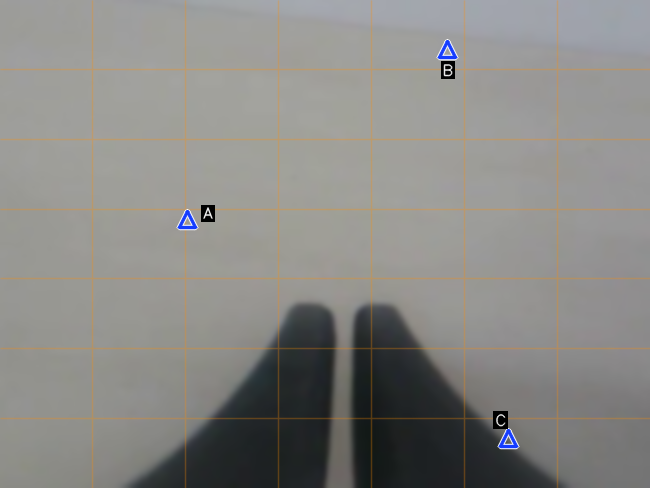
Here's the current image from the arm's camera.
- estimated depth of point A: 44.7 cm
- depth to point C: 34.4 cm
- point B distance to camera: 64.3 cm
